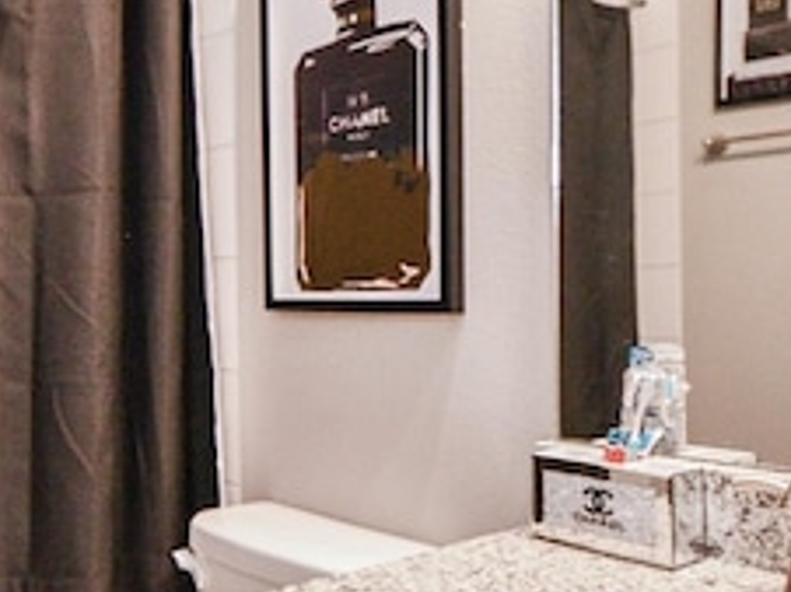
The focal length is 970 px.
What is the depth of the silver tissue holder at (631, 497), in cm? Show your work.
Edges: (532, 489), (706, 520)
Actual span: about 17.2 cm
Span in the image = sqrt((706 - 532)^2 + (520 - 489)^2) = 177 px
Depth = focal length * actual span / span in the image = 970 * 17.2 / 177 = 94.3 cm
